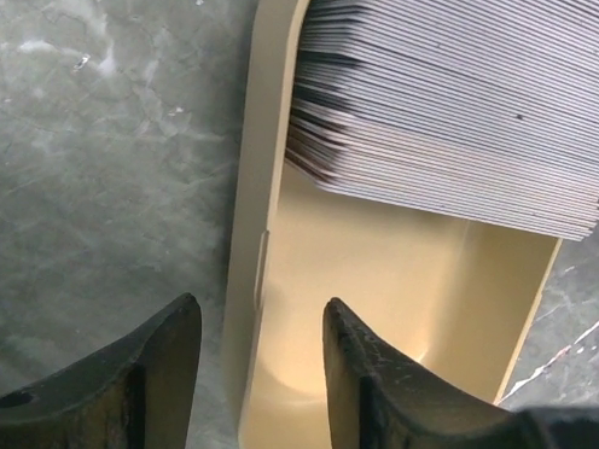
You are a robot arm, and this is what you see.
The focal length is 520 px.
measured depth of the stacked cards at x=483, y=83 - 11.7 cm.
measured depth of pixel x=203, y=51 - 15.2 cm.
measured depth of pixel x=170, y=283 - 18.1 cm.
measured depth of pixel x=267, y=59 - 12.7 cm.
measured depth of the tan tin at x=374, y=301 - 21.4 cm.
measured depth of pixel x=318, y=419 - 21.5 cm.
